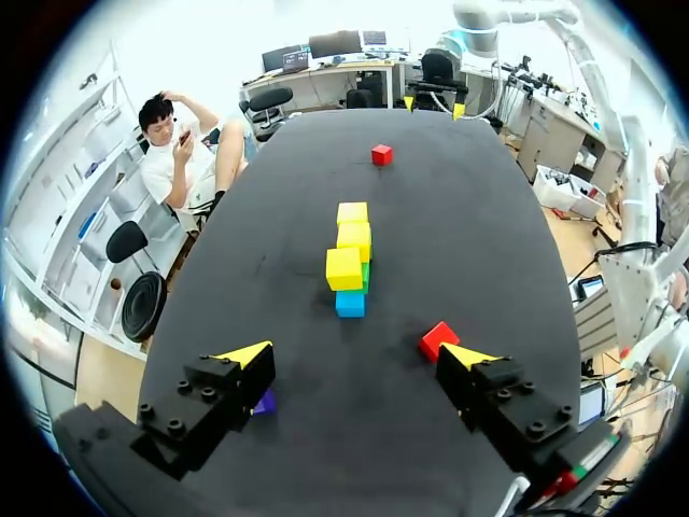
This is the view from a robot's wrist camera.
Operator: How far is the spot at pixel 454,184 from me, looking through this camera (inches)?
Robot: Around 15.1 in
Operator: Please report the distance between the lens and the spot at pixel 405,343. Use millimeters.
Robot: Around 245 mm
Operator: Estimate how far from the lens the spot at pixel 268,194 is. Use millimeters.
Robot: Around 419 mm
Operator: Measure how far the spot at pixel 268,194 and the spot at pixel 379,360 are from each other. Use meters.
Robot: Around 0.367 m
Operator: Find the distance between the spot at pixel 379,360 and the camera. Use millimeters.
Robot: Around 237 mm
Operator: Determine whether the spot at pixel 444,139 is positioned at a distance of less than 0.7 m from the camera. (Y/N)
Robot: Y
